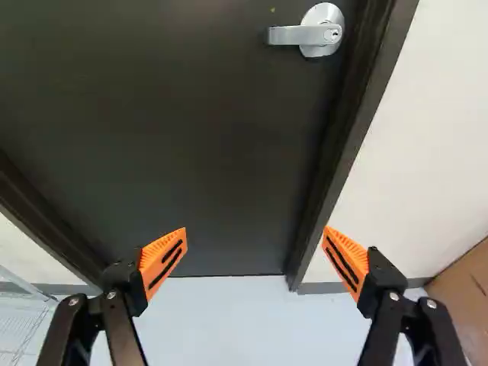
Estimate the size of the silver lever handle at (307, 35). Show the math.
True span ≈ 11.9 cm
Edges: (268, 35), (341, 35)
Span in the image = 341 − 268 = 73 px
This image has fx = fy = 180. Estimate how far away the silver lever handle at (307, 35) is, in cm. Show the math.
Depth = focal length × true span ÷ span in the image = 180 × 11.9 ÷ 73 = 29.3 cm
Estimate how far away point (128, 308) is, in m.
0.10
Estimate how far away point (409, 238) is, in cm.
65.7
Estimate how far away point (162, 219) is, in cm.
67.7
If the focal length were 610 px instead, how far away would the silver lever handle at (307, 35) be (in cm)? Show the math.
Depth = focal length × true span ÷ span in the image = 610 × 11.9 ÷ 73 = 99.4 cm
